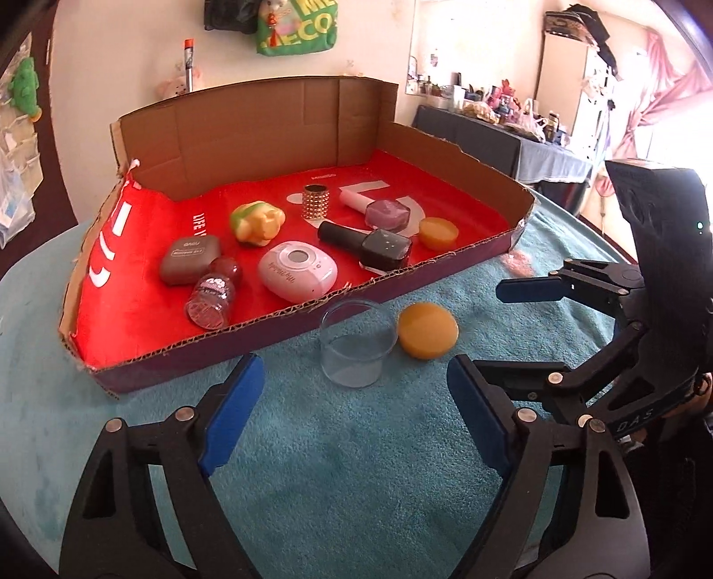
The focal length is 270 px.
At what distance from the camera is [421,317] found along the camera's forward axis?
162 millimetres

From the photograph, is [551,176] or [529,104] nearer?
[529,104]

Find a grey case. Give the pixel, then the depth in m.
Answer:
[190, 258], 0.180 m

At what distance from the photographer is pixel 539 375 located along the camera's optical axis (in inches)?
3.97

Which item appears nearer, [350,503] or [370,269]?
[350,503]

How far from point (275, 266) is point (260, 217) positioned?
0.053m

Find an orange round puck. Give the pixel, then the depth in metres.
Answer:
(428, 328), 0.156 metres

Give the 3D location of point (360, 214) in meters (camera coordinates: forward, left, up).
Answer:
(0.276, -0.006, 0.072)

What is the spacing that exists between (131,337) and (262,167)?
0.270 meters

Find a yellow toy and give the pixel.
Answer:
[257,221]

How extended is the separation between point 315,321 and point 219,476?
0.335ft

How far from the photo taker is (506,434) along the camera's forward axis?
6.2 centimetres

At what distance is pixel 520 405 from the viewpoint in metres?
0.131

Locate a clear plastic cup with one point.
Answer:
(358, 342)

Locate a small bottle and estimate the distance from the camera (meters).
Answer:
[216, 294], 0.148 meters

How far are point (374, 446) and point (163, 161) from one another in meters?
0.350

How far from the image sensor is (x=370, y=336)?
0.169 metres

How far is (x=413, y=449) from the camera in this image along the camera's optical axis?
4.63 inches

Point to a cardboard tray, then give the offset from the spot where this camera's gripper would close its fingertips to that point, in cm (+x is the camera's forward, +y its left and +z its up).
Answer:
(285, 325), offset (1.0, 3.6, 1.3)

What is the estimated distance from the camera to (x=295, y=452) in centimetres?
11.3

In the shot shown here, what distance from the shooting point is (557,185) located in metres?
1.478

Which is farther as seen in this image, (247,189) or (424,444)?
(247,189)

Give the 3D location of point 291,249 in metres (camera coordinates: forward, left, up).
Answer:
(0.183, 0.043, 0.024)
